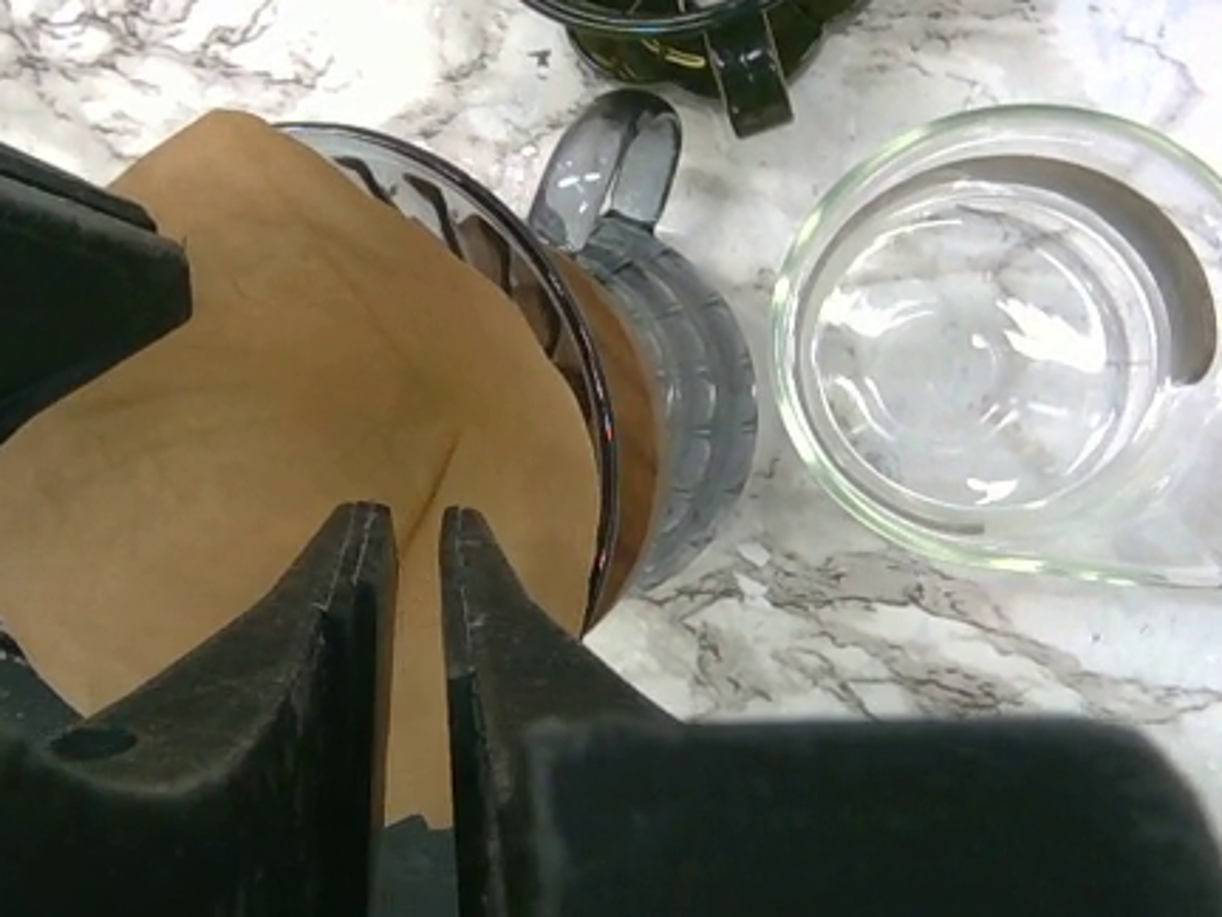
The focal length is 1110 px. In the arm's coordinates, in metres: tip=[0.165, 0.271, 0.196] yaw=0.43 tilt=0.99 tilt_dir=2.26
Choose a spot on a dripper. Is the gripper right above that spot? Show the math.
Dripper: at (1014, 343)
Spot straight below the gripper: (672, 500)
Offset right in the image: about 0.091 m
Offset up in the image: about 0.041 m
Image right, in the arm's axes = (cos(yaw), sin(yaw)) = (cos(0.43), sin(0.43)) = (0.909, 0.417)
Image up, in the arm's axes = (-sin(yaw), cos(yaw)) = (-0.417, 0.909)
Move = offset right * image right + offset up * image up = 0.091 * (0.909, 0.417) + 0.041 * (-0.417, 0.909) = (0.066, 0.075) m
New position = tip + move = (0.165, 0.271) + (0.066, 0.075) = (0.231, 0.346) m
Distance to move = sqrt(0.066^2 + 0.075^2) = 0.100 m
Lined up (within 0.02 m)? 0.100 >= 0.02, so no
